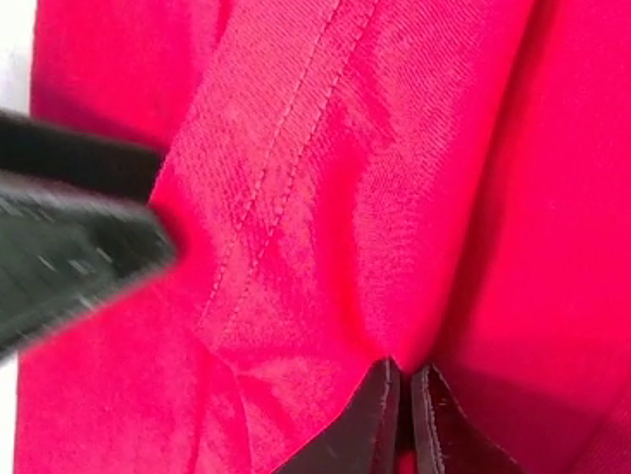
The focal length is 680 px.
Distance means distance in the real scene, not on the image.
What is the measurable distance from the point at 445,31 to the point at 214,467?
4.97 inches

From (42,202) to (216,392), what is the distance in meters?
0.071

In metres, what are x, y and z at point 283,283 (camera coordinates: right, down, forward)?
(-0.007, 0.010, 0.151)

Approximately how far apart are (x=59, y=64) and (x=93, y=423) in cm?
10.4

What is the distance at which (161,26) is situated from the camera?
182 millimetres

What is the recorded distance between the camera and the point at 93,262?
0.138 metres

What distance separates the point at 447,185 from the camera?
0.132 meters

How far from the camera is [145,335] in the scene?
19.2 centimetres

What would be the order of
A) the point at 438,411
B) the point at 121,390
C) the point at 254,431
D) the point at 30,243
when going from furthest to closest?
the point at 121,390
the point at 254,431
the point at 30,243
the point at 438,411

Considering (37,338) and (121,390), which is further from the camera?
(121,390)

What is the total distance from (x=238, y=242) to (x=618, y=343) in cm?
8.3

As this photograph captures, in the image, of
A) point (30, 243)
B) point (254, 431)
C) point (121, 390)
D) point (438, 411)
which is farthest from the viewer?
point (121, 390)

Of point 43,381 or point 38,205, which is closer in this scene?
point 38,205

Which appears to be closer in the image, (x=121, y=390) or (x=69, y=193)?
(x=69, y=193)

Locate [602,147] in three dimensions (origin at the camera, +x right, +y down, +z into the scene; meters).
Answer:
(0.053, -0.017, 0.120)

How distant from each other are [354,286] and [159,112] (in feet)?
0.247

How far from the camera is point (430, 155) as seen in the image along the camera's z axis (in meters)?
0.133

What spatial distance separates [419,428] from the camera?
0.106 metres

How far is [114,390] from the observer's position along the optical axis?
20.3 centimetres

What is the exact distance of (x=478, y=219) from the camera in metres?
0.134

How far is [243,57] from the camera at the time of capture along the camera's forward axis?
0.156m

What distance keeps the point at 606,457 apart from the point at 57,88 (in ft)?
0.560

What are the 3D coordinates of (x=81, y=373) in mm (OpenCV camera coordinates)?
(-68, 41, 209)
